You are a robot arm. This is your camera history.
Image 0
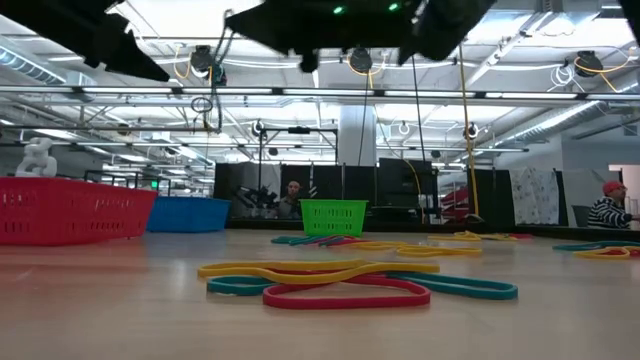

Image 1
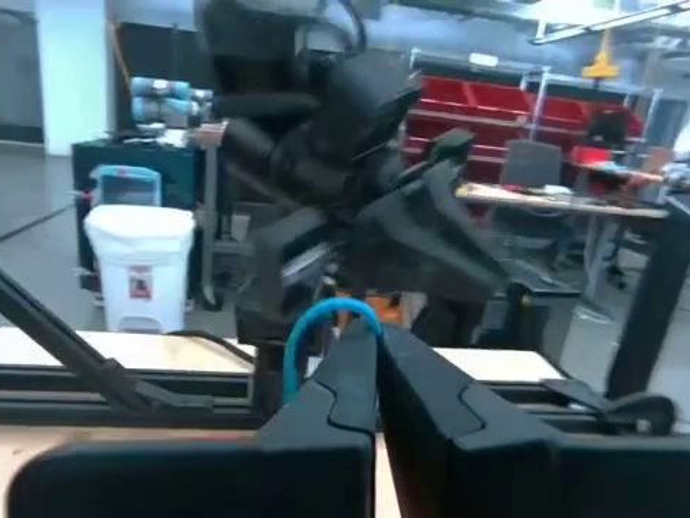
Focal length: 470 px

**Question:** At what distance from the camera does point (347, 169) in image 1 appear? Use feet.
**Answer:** 0.9ft.

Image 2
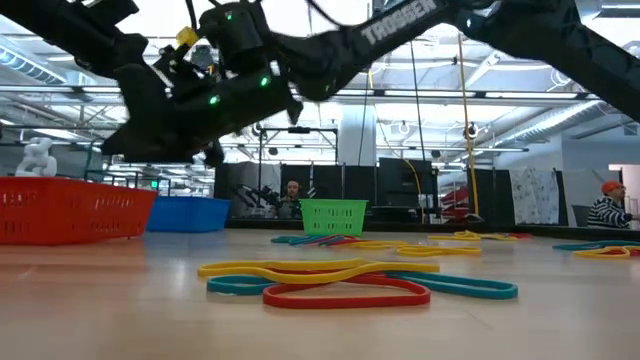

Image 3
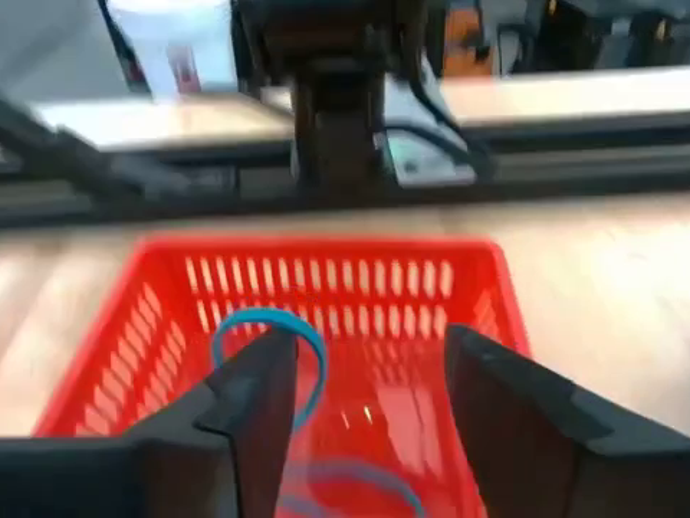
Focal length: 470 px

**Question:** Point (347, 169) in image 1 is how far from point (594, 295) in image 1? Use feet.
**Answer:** 12.6ft.

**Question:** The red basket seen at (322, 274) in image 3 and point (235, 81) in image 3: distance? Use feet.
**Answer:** 6.4ft.

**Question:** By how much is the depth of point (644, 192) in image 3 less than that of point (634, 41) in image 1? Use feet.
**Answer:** 11.6ft.

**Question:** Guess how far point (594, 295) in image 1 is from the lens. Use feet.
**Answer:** 11.8ft.

